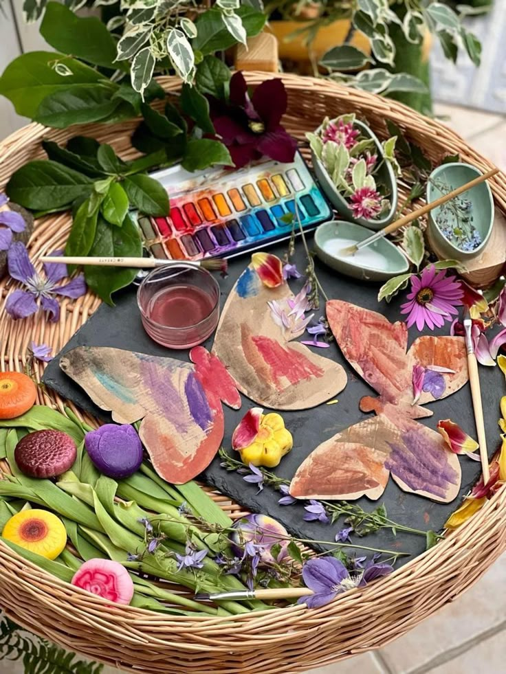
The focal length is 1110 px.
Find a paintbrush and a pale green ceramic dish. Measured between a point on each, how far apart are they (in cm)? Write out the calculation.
Paintbrush: at (139, 262), depth ≈ 108.6 cm
Pale green ceramic dish: at (381, 176), depth ≈ 114.7 cm
Gap in the image plane ≈ 26.1 cm
Depth gap = 114.7 - 108.6 = 6.1 cm
Distance = sqrt(gap in the image plane^2 + depth gap^2) = sqrt(26.1^2 + 6.1^2) = 26.8 cm
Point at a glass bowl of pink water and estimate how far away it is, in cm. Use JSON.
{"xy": [179, 305], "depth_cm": 111.0}
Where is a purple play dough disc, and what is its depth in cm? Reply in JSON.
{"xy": [115, 449], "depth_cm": 100.4}
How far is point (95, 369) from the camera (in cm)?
105.4
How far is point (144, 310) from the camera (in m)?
1.079
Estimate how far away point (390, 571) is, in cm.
94.5
